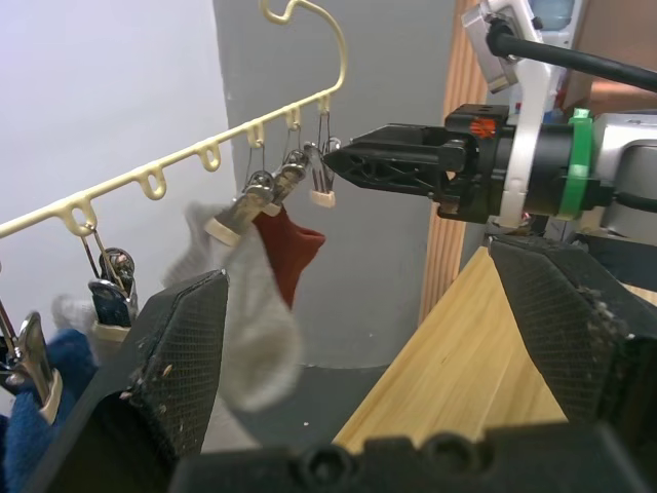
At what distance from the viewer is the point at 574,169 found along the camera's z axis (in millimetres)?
178

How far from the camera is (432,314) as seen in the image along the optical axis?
0.468 m

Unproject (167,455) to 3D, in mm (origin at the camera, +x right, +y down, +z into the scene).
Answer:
(-27, 35, 67)

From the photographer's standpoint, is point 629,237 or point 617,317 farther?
point 629,237

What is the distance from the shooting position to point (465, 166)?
0.194 metres

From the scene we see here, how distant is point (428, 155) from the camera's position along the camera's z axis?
19.6cm

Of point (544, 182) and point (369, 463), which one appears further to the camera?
point (544, 182)

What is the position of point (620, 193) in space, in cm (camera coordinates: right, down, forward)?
(12.5, -2.3, 17.2)

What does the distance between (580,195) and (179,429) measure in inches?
7.25

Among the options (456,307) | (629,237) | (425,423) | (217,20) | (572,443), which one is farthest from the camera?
(217,20)

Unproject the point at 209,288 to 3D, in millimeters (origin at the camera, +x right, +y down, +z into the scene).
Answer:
(-28, 10, 96)

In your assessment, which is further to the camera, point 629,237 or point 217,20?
point 217,20

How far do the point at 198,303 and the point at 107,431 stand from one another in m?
0.031

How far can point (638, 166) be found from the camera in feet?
0.546

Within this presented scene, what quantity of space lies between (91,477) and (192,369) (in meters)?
0.024

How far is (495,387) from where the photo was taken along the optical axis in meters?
0.373

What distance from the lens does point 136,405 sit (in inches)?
2.42

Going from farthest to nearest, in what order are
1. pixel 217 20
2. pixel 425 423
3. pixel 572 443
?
1. pixel 217 20
2. pixel 425 423
3. pixel 572 443

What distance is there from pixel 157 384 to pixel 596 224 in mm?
193

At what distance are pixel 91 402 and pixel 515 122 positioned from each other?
0.201 metres

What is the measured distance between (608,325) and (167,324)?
0.242 feet

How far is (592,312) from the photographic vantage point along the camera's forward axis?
0.216 feet

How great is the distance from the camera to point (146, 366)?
0.064 metres
